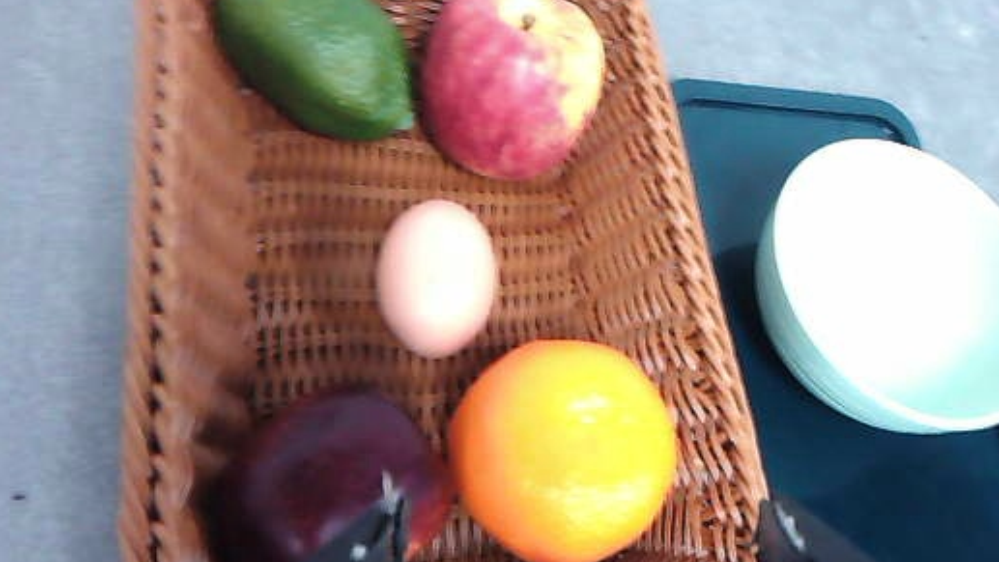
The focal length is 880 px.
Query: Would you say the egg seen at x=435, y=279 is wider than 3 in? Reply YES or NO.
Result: NO
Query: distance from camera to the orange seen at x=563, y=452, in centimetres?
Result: 27.7 cm
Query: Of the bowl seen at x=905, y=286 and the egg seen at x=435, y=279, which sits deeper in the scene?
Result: the bowl
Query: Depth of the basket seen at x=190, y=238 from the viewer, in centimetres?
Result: 27.8 cm
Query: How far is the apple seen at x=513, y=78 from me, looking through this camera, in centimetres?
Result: 32.4 cm
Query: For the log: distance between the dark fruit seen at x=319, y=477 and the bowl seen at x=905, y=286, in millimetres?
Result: 301 mm
